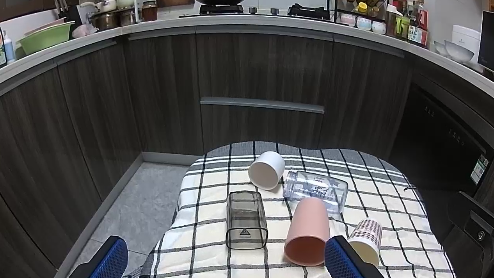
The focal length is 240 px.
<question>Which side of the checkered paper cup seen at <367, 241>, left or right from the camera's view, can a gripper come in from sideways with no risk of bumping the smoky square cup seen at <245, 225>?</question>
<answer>Right.</answer>
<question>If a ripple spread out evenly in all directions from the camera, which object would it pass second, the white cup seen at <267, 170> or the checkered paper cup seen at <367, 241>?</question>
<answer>The white cup.</answer>
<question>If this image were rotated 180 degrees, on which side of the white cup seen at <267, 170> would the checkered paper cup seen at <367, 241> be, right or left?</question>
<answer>Left.</answer>
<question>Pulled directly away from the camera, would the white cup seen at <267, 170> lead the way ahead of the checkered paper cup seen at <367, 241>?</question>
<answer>Yes.</answer>
